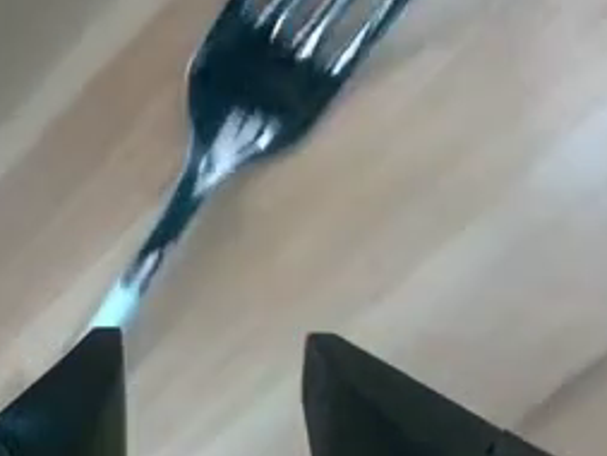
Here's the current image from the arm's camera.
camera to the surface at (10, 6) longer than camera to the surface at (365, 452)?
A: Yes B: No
A
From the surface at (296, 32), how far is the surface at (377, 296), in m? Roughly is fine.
0.05 metres
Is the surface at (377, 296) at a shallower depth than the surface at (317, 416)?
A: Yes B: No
B
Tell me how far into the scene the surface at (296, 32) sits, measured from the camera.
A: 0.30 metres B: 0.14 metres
B
